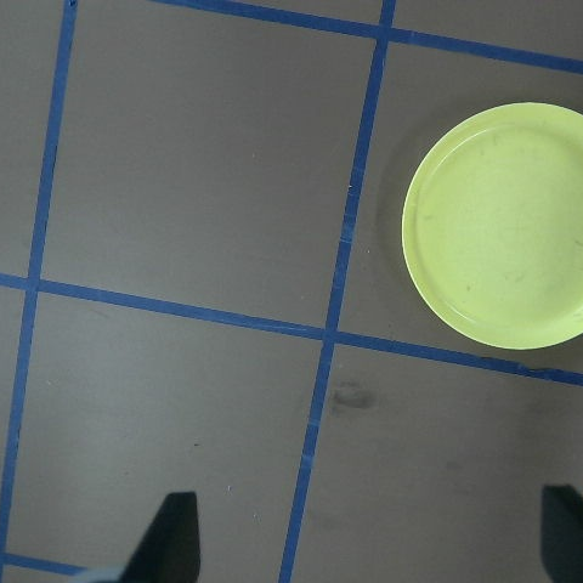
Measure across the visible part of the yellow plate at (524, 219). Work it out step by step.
Actual size ≈ 18.4 cm
Edge pixels: (524, 103), (524, 347)
Size in pixels = 347 - 103 = 244 px
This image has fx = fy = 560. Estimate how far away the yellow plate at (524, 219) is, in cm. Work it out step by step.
Distance = focal length · actual size / size in pixels = 560 · 18.4 / 244 = 42.2 cm
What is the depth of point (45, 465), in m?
0.46
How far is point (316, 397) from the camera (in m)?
0.45
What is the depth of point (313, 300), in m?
0.45
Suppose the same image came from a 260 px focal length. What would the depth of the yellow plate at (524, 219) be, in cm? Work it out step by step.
Distance = focal length · actual size / size in pixels = 260 · 18.4 / 244 = 19.6 cm
